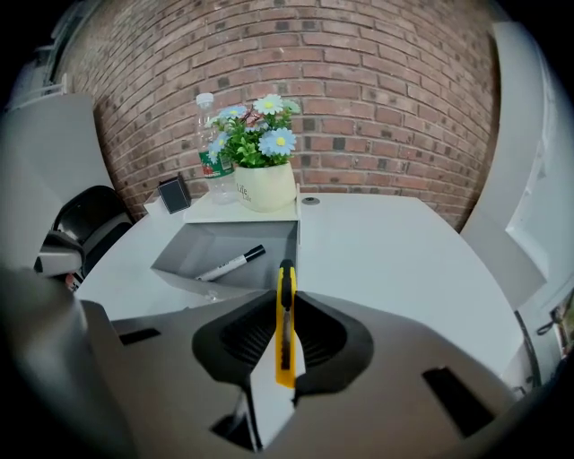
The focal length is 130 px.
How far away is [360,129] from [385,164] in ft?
0.537

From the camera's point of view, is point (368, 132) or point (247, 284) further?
point (368, 132)

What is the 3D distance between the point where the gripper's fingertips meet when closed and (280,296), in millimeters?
10

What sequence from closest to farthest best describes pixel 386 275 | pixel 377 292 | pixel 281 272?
pixel 281 272
pixel 377 292
pixel 386 275

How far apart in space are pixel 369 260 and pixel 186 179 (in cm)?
69.5

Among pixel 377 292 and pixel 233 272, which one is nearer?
pixel 377 292

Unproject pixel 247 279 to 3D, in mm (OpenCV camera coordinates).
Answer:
(-69, 88, 211)

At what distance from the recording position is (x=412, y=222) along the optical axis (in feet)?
1.023

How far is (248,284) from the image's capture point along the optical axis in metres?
0.203

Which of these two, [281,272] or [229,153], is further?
[229,153]

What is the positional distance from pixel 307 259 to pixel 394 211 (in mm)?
342

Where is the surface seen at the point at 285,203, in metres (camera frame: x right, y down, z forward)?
(-0.005, -0.041, 0.247)

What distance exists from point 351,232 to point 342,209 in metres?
0.107

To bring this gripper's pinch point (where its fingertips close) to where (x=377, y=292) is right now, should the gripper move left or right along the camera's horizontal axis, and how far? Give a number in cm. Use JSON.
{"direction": "right", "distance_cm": 14.7}

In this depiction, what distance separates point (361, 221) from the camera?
330 mm

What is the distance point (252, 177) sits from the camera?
210 millimetres

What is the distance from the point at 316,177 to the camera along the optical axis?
47.1 cm

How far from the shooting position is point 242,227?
0.263 meters

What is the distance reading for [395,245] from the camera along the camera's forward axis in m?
0.253

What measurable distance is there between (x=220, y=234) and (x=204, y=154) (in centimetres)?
17.0

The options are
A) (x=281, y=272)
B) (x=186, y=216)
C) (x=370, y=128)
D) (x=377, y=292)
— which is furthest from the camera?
(x=370, y=128)

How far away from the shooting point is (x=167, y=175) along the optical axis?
0.466m

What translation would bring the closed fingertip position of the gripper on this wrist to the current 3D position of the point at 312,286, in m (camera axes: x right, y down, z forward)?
(0.045, 0.042, 0.095)

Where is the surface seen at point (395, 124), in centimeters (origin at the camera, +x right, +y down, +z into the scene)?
(37.3, -35.5, 32.6)

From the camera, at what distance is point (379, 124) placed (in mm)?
339

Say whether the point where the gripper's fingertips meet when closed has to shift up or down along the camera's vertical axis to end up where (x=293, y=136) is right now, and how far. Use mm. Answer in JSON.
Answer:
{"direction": "up", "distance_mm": 166}

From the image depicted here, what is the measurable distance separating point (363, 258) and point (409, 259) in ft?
0.345
